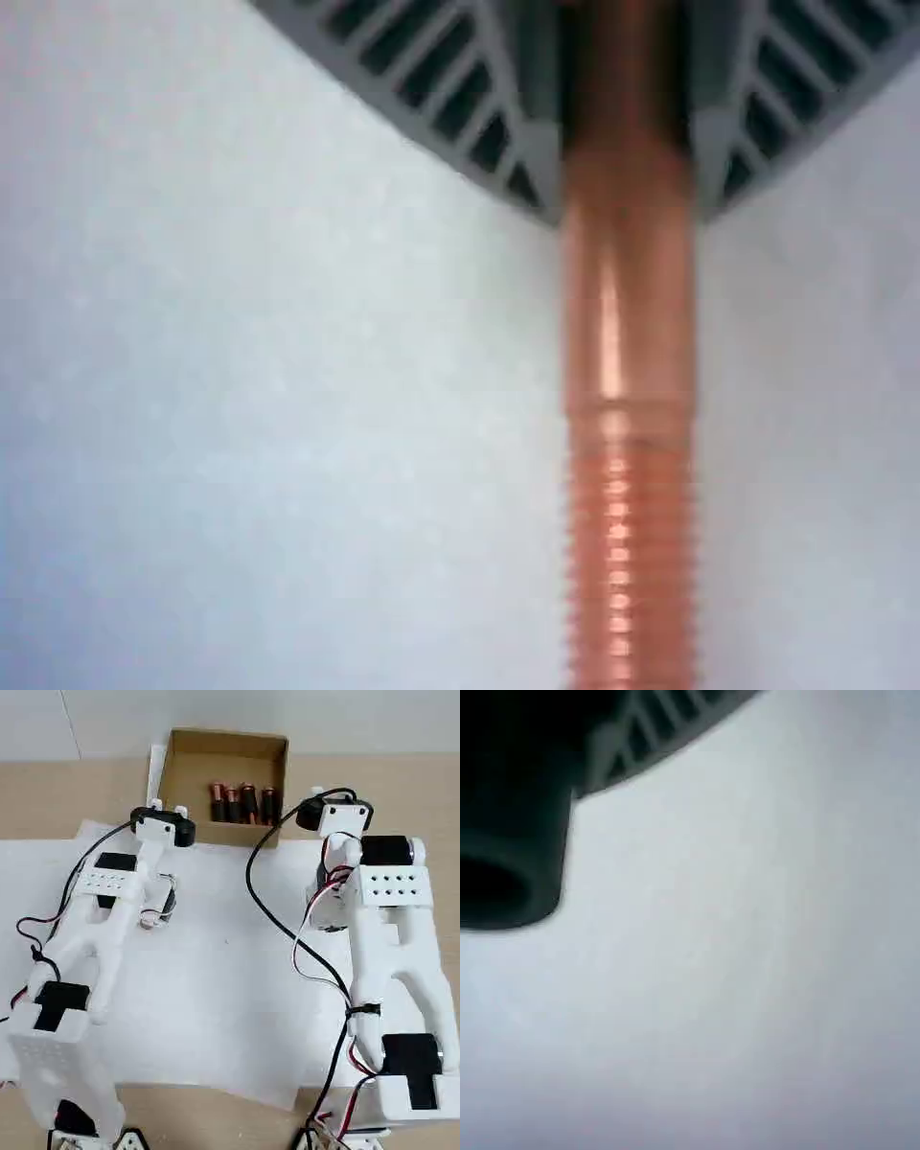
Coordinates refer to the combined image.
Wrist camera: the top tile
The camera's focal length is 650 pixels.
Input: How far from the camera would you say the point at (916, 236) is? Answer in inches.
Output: 4.0 inches
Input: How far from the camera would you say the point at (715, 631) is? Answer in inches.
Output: 5.3 inches
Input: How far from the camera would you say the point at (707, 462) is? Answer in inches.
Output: 4.7 inches
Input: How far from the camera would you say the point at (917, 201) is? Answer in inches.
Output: 3.9 inches
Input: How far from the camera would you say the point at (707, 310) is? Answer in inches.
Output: 4.2 inches
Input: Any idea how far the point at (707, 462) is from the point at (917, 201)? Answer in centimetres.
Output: 5.3 centimetres
